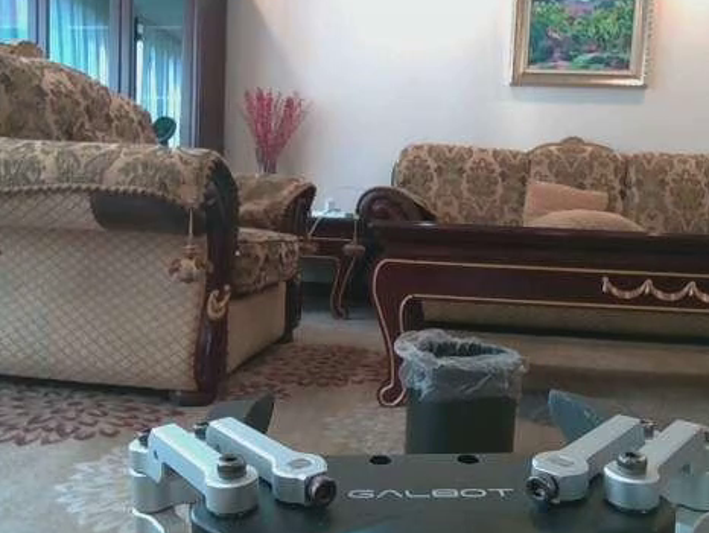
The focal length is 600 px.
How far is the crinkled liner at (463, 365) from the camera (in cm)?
114.7
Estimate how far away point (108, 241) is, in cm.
157.6
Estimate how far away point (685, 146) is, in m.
3.539
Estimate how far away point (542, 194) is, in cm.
328.1
